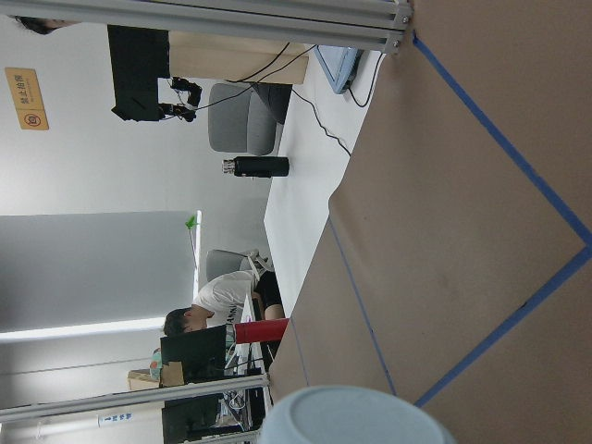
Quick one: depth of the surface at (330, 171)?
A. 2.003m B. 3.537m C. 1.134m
C.

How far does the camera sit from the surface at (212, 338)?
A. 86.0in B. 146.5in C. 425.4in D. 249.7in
A.

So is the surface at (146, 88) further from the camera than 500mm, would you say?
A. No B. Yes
B.

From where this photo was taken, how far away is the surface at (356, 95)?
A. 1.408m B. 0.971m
B.

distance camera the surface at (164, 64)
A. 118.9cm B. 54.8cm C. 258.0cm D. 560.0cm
A.

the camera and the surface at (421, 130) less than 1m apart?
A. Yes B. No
A.

